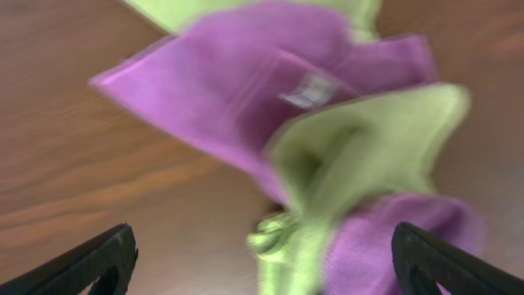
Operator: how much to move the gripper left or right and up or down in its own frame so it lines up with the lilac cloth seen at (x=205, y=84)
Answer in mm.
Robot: You'd move 47 millimetres left and 25 millimetres up.
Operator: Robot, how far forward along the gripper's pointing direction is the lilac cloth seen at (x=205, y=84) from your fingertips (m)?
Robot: Close to 0.153 metres.
